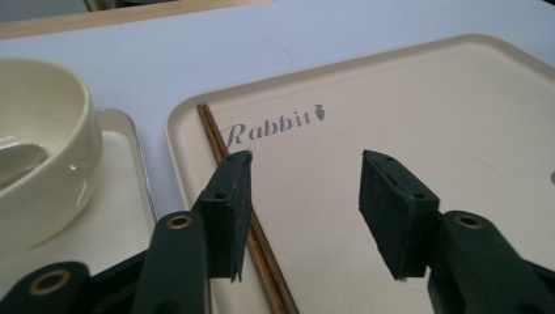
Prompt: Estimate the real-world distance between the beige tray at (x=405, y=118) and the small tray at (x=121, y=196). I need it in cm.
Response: My estimate is 23.0 cm.

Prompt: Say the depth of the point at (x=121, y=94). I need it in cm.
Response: About 25.3 cm from the camera.

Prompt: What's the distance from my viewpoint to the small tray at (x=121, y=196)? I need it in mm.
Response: About 185 mm from the camera.

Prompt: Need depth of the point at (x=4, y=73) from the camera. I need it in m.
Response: I'd say 0.170 m.

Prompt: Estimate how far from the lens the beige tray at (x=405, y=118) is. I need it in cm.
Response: Depth: 24.6 cm.

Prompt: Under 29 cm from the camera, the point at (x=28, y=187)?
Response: Yes

